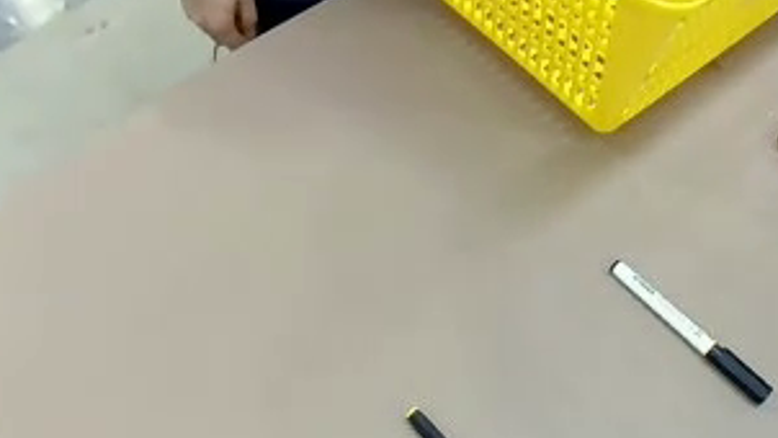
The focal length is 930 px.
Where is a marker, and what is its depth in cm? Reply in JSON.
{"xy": [683, 325], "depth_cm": 61.4}
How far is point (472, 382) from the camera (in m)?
0.58
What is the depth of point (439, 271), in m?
0.62
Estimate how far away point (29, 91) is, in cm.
170.8
